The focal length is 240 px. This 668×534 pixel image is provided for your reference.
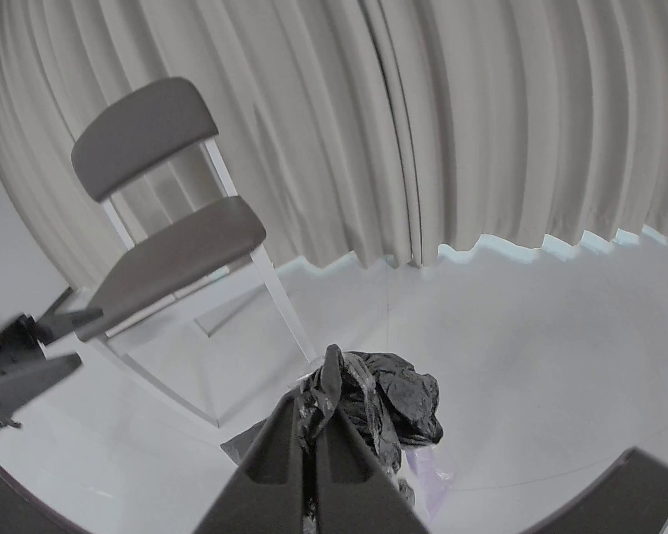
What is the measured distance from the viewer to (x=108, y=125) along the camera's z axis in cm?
36.4

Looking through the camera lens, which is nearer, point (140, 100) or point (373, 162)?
point (140, 100)

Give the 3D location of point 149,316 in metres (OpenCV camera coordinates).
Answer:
(-0.291, 0.079, 0.301)

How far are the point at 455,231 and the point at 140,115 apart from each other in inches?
39.05

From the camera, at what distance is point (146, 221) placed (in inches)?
36.09

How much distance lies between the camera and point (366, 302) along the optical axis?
76.9cm

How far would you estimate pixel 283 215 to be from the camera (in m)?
0.917

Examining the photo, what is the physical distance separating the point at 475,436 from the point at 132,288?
27.39 inches

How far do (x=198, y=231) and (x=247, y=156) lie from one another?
1.598ft

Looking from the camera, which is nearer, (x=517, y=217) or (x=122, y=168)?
(x=122, y=168)

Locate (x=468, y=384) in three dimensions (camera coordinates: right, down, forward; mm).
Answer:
(320, 268, 481)

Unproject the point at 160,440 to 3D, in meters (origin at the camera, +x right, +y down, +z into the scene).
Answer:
(-0.495, 0.518, 0.476)

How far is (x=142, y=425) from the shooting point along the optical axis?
515 millimetres

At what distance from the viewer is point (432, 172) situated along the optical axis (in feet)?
2.048

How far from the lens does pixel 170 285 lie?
0.943 ft

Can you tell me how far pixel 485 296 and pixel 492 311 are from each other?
0.060 meters

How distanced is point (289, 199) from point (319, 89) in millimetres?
373

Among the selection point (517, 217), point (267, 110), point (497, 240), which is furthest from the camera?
point (497, 240)

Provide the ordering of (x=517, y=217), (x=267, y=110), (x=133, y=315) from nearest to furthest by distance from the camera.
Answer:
1. (x=133, y=315)
2. (x=267, y=110)
3. (x=517, y=217)

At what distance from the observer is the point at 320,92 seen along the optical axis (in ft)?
1.769

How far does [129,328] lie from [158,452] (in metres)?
0.489

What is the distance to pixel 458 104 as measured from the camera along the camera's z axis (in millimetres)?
523

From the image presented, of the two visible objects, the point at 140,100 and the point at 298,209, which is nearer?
the point at 140,100
